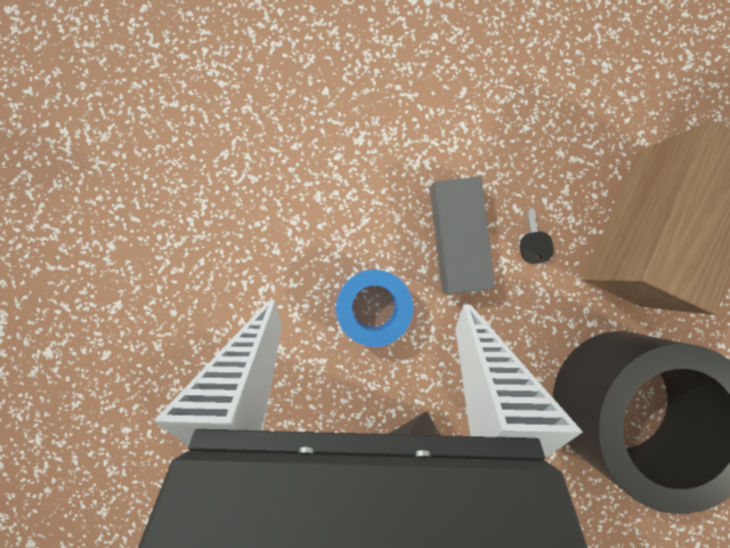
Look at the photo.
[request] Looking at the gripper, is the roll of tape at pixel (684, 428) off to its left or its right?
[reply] right
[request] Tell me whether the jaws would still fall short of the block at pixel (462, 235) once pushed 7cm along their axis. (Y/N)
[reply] Y
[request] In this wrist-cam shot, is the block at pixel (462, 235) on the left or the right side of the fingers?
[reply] right
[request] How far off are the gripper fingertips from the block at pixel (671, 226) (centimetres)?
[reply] 20.1cm
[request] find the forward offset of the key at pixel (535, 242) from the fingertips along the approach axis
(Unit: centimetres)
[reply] 10.6cm
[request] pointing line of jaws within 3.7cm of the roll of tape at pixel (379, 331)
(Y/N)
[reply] N
